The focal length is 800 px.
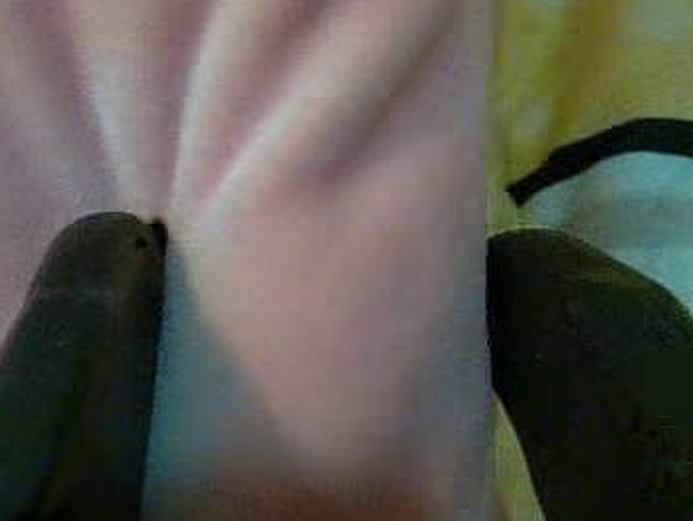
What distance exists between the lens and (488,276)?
0.300 feet

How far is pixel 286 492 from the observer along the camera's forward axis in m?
0.086

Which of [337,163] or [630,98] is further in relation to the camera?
[630,98]

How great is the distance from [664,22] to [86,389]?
13.5 centimetres

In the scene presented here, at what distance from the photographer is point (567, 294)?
8.2 cm

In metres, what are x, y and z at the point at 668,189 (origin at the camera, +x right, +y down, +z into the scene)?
(0.055, -0.012, 0.142)

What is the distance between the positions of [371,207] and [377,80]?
0.014 m

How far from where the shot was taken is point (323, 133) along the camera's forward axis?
0.087 metres

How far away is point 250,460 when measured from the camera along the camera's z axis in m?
0.085

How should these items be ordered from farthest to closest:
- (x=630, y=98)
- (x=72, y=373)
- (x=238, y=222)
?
(x=630, y=98)
(x=238, y=222)
(x=72, y=373)

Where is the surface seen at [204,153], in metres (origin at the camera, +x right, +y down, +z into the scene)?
(-0.016, -0.012, 0.091)

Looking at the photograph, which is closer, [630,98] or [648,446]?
[648,446]

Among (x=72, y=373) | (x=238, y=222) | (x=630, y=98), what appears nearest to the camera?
(x=72, y=373)

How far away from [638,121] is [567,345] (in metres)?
0.081

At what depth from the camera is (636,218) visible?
14.0 cm

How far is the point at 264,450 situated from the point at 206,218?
26 mm

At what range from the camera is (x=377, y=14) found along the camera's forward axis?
0.281 ft

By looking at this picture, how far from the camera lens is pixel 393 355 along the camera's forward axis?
0.283 ft

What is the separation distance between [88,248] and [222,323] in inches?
0.66

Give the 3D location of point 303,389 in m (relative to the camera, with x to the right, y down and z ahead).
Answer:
(-0.005, 0.014, 0.086)

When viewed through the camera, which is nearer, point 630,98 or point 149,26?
point 149,26

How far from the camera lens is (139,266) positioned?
0.264 feet
